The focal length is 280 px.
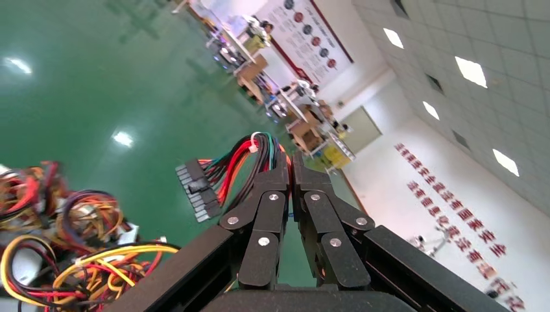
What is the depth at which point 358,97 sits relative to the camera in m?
6.393

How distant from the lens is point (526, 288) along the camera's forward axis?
12.999 feet

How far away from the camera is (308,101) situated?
5.791m

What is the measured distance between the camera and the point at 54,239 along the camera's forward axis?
0.436m

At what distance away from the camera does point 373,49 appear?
5988 mm

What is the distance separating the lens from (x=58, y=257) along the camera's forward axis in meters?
0.447

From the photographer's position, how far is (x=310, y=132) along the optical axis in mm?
5828

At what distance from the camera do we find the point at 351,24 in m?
5.840
